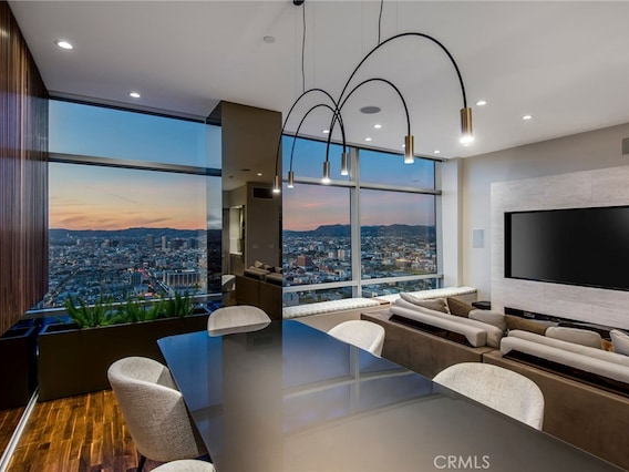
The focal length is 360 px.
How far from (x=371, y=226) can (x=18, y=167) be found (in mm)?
4818

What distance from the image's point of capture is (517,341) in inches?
93.3

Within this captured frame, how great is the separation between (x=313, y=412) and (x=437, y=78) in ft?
10.2

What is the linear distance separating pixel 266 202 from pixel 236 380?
265 cm

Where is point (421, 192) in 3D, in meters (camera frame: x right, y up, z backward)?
(2.06, 0.84, -6.89)

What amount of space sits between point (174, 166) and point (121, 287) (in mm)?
1534

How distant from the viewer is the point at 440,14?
7.82 feet

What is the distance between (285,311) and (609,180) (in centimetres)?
469

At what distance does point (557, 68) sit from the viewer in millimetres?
3124

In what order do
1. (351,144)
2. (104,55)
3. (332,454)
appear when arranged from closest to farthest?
(332,454) < (104,55) < (351,144)

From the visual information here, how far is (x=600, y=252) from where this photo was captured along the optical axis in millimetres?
4897

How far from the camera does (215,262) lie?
428cm

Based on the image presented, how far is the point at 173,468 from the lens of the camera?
4.00ft

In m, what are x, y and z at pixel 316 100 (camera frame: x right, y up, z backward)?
(0.02, 1.46, -3.91)

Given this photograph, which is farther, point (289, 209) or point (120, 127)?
point (289, 209)

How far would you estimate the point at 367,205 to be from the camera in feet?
20.5

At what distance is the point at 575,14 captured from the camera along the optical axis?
2383 mm

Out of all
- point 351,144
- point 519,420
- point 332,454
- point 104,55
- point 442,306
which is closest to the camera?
point 332,454

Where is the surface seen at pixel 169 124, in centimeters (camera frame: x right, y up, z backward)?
(-176, 136, -448)

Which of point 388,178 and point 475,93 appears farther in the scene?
point 388,178

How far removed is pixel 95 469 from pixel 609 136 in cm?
658

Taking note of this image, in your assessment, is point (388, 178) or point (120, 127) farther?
point (388, 178)

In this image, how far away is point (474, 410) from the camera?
1.40 metres
